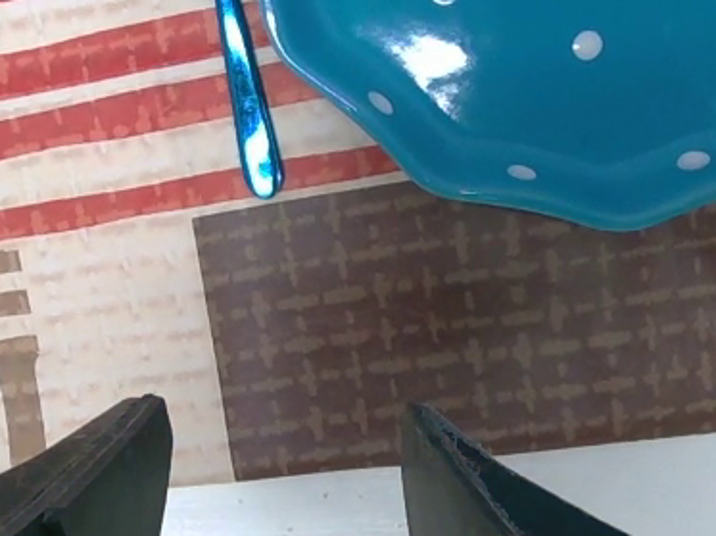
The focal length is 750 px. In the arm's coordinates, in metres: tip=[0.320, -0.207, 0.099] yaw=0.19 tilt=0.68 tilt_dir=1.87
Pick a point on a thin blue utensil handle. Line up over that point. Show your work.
Thin blue utensil handle: pixel (254, 121)
Going straight down, the gripper lands at: (311, 326)
Offset right in the image ≈ -0.017 m
Offset up in the image ≈ 0.060 m
Image right, in the arm's axes = (cos(yaw), sin(yaw)) = (cos(0.19), sin(0.19)) = (0.982, 0.189)
Image up, in the arm's axes = (-sin(yaw), cos(yaw)) = (-0.189, 0.982)
Move = offset right × image right + offset up × image up = -0.017 × (0.982, 0.189) + 0.060 × (-0.189, 0.982) = (-0.028, 0.056) m
Goal = tip + move = (0.320, -0.207) + (-0.028, 0.056) = (0.292, -0.151) m
Distance to move = √((-0.028)² + 0.056²) = 0.063 m
Lined up before the move (within 0.02 m)? 0.063 ≥ 0.02, so no
